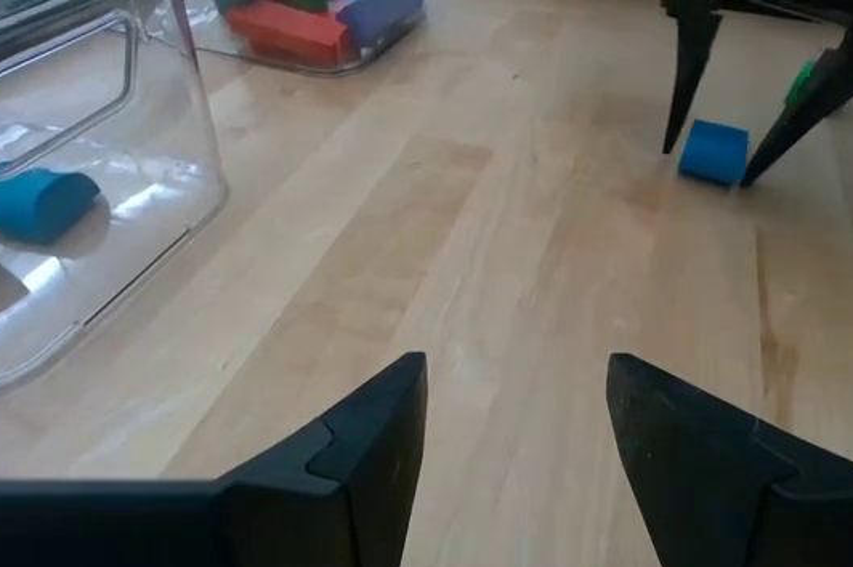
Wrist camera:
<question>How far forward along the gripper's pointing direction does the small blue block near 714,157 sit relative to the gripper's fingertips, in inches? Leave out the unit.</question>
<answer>6.9</answer>
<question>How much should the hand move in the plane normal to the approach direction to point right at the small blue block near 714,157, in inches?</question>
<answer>right by 4.6, up by 1.2</answer>
